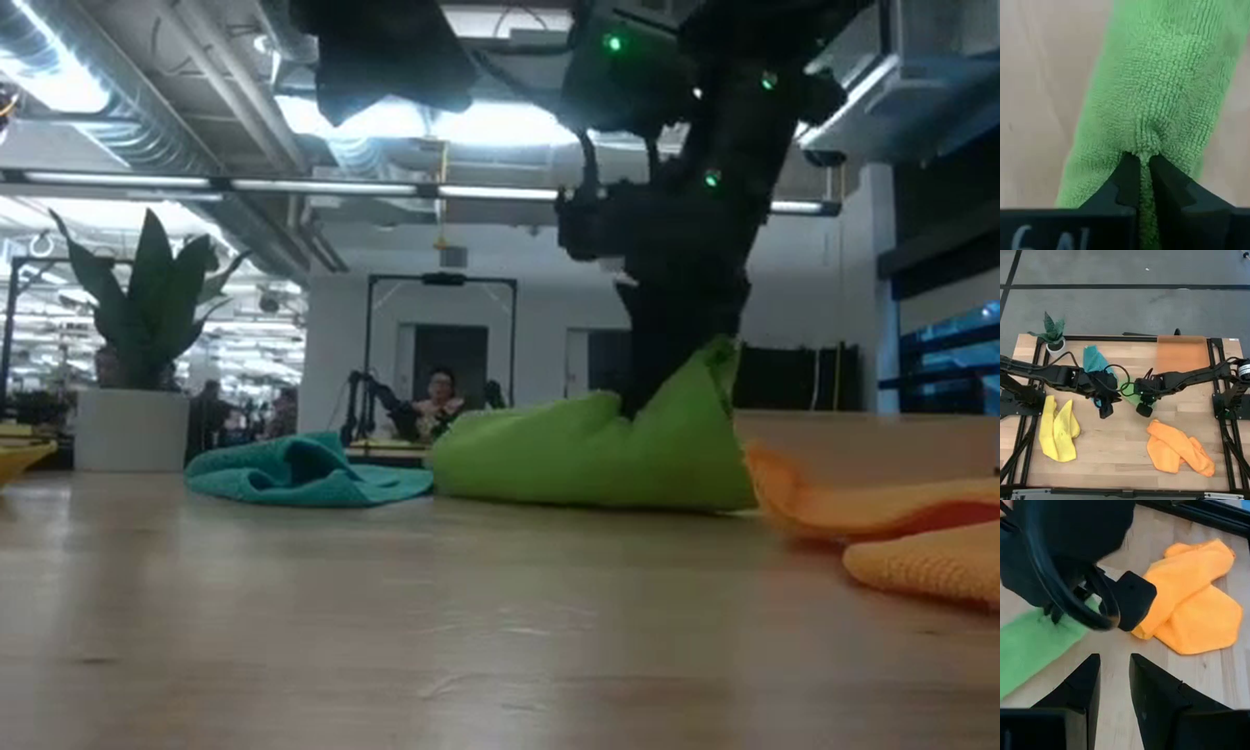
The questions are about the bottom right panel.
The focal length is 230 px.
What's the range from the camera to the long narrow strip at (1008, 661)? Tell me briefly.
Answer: 0.293m.
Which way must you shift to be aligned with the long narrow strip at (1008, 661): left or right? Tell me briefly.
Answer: I'm going with left.
